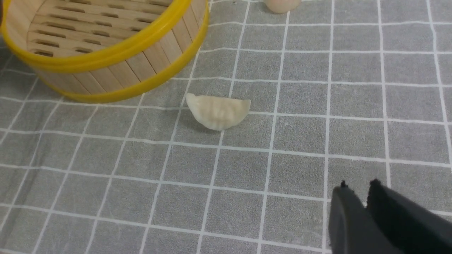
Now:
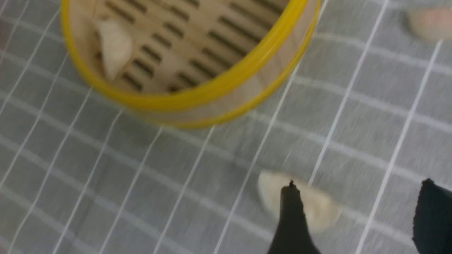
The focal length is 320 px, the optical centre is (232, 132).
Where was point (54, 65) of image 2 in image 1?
out of view
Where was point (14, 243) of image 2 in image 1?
out of view
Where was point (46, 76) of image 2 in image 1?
out of view
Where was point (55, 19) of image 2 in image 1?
out of view
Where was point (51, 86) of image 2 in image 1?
out of view
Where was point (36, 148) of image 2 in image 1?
out of view
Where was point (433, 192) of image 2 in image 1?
on the gripper
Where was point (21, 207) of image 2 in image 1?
out of view
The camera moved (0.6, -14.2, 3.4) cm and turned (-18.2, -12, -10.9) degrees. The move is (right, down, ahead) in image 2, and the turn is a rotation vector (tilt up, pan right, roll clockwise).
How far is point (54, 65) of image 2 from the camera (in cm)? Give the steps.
Same point in image 1: out of view, so can't triangulate
Depth by eye ≈ 36.0 cm
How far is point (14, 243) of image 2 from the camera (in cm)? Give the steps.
Same point in image 1: out of view, so can't triangulate
Depth by eye ≈ 32.7 cm
